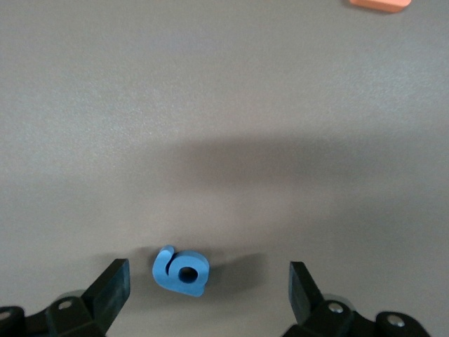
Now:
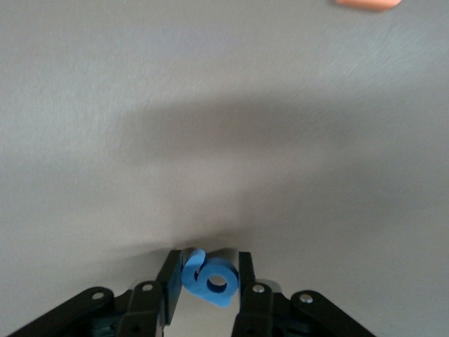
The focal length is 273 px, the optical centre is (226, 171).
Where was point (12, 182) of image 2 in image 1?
[34, 157]
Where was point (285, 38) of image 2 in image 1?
[295, 38]
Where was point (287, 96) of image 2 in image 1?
[295, 91]
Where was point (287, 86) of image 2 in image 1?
[296, 81]
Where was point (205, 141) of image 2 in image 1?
[217, 129]
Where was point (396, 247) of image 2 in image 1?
[400, 247]
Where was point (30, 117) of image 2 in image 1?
[58, 97]
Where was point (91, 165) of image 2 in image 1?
[109, 145]
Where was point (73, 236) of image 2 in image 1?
[85, 213]
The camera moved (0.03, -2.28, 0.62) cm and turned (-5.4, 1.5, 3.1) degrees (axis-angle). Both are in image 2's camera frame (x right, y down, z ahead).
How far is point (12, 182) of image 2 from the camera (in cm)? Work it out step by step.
In image 1: (34, 157)
Lens distortion: small
Corrected for the turn = (34, 157) rotated by (5.4, -1.5, -3.1) degrees = (20, 141)
Parallax in y = 141 - 182 = -41 px
Pixels from centre = 141 - 171 = -30 px
Depth = (focal length · move down - pixels from centre · move ahead) / parallax = (273 · (-2.28) - (-30) · 0.62) / (-41) = (-622.44 - (-18.6)) / (-41) = -603.84 / (-41) = 14.7 cm
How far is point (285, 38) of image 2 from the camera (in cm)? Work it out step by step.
In image 1: (295, 38)
Lens distortion: small
Corrected for the turn = (295, 38) rotated by (5.4, -1.5, -3.1) degrees = (283, 2)
Parallax in y = 2 - 38 = -36 px
Pixels from centre = 2 - 171 = -169 px
Depth = (focal length · move down - pixels from centre · move ahead) / parallax = (273 · (-2.28) - (-169) · 0.62) / (-36) = (-622.44 - (-104.78)) / (-36) = -517.66 / (-36) = 14.4 cm
